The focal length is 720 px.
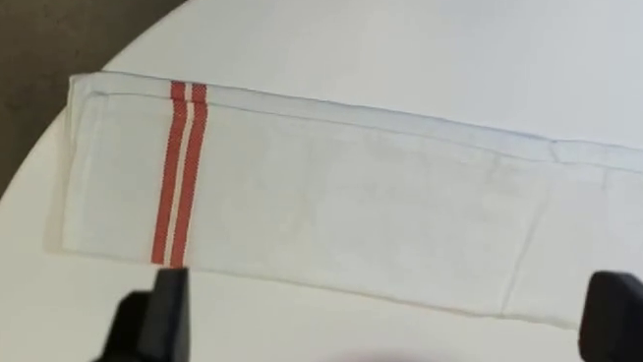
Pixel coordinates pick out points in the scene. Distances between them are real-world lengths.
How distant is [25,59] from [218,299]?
2.804 ft

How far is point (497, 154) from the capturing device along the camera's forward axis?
522 mm

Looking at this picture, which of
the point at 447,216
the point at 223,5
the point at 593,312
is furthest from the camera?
the point at 447,216

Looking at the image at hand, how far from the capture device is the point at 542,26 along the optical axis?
494 mm

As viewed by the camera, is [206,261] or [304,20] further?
[206,261]

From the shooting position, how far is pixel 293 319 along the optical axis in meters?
0.56

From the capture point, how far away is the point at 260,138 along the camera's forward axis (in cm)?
50.9

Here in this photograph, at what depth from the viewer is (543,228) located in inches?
21.45

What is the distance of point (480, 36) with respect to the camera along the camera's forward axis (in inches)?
19.46

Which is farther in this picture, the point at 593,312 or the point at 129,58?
the point at 129,58

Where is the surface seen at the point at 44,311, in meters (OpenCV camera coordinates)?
(-0.221, 0.104, 0.554)

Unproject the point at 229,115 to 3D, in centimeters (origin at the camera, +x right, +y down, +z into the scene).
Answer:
(-6.5, -4.6, 50.2)

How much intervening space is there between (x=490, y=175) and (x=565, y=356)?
0.17 meters

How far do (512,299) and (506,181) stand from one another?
3.85 inches

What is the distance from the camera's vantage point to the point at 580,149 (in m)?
0.52

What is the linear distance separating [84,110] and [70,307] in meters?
0.16

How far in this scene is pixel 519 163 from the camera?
1.724ft

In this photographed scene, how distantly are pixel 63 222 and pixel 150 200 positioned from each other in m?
0.07

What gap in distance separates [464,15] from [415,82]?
52 millimetres

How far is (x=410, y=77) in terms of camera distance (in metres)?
0.50

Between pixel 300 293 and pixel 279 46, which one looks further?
pixel 300 293

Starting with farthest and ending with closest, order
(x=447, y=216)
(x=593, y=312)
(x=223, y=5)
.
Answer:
(x=447, y=216) > (x=223, y=5) > (x=593, y=312)

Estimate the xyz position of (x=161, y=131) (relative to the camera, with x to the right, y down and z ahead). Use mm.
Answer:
(-113, -35, 504)
